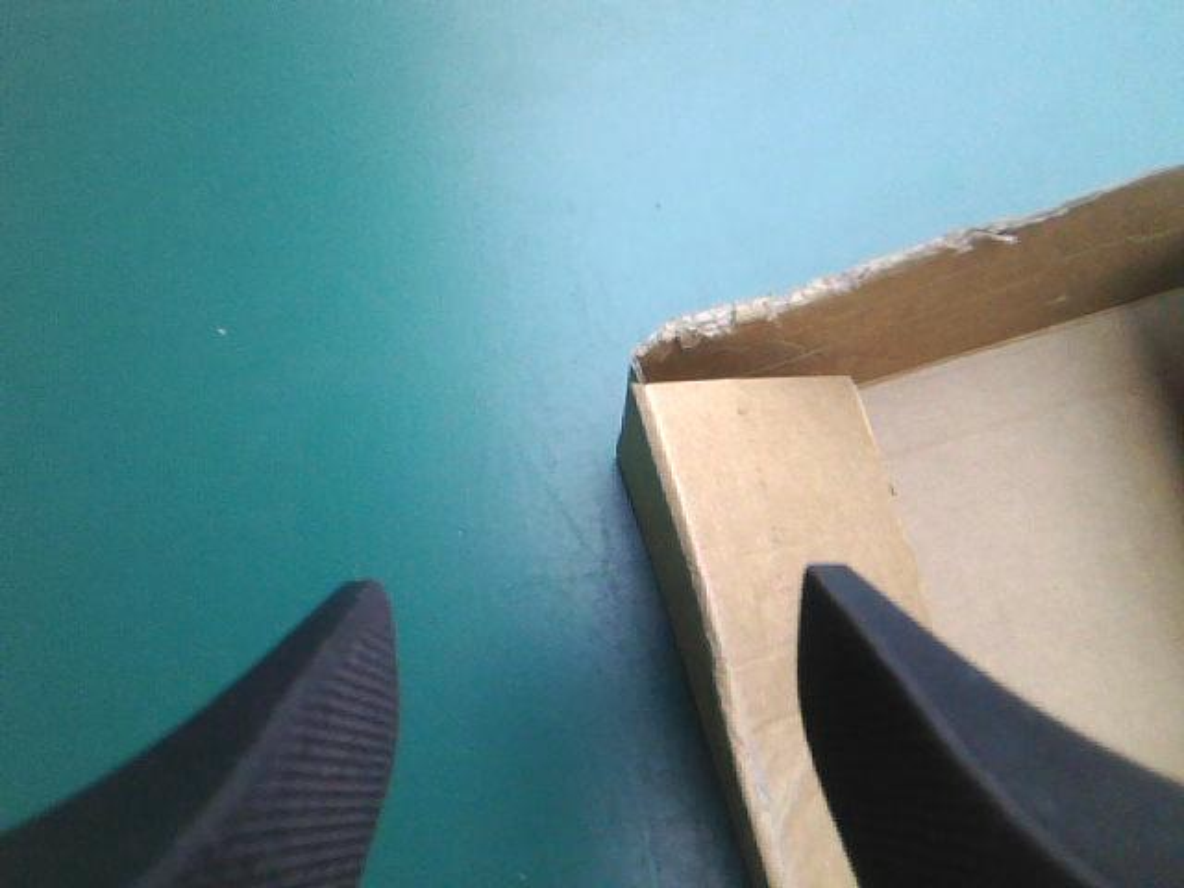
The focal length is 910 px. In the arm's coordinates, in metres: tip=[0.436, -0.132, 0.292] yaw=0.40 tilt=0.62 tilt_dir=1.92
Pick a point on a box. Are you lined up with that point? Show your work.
Box: at (951, 417)
Spot straight below the gripper: (573, 641)
Error right in the image ≈ 0.144 m
Error up in the image ≈ 0.078 m
Image right, in the arm's axes = (cos(yaw), sin(yaw)) = (cos(0.40), sin(0.40)) = (0.921, 0.389)
Image up, in the arm's axes = (-sin(yaw), cos(yaw)) = (-0.389, 0.921)
Move = error right × image right + error up × image up = 0.144 × (0.921, 0.389) + 0.078 × (-0.389, 0.921) = (0.102, 0.128) m
New position = tip + move = (0.436, -0.132) + (0.102, 0.128) = (0.538, -0.004) m
Distance to move = √(0.102² + 0.128²) = 0.164 m
Lined up (within 0.02 m)? 0.164 ≥ 0.02, so no
